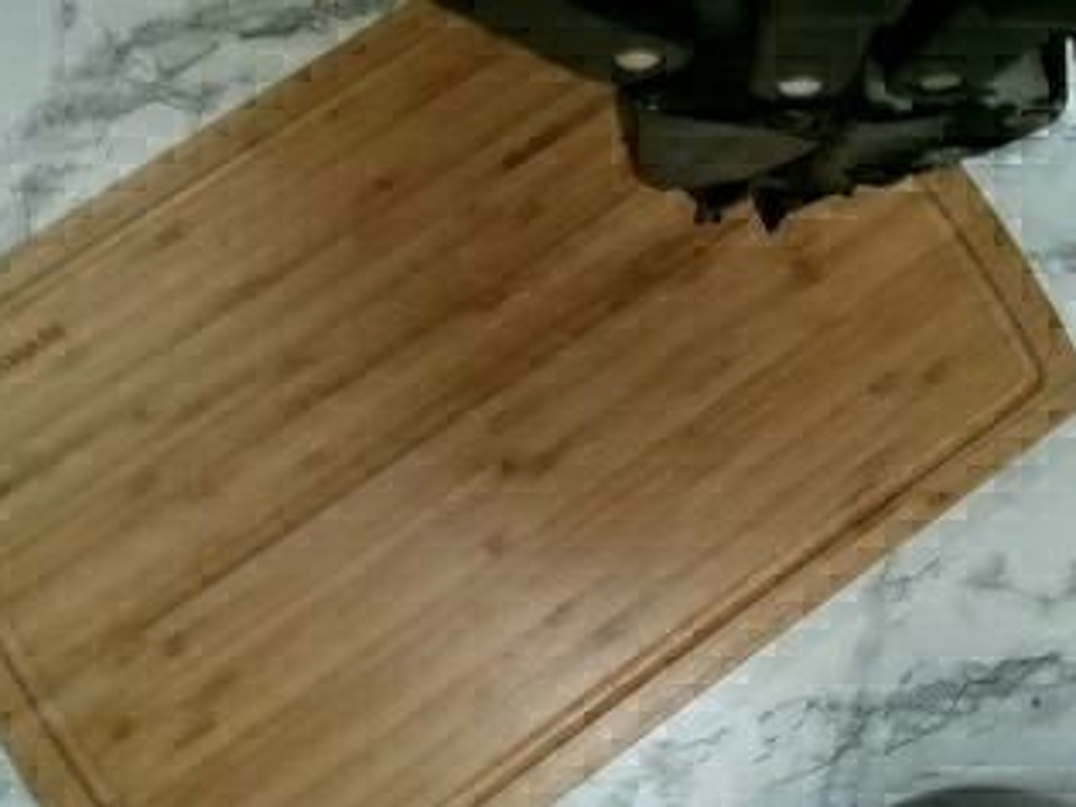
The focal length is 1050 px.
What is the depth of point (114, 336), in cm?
41.4
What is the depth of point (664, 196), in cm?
42.5
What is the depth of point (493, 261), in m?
0.419
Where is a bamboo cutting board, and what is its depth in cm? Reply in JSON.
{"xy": [394, 446], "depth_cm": 40.3}
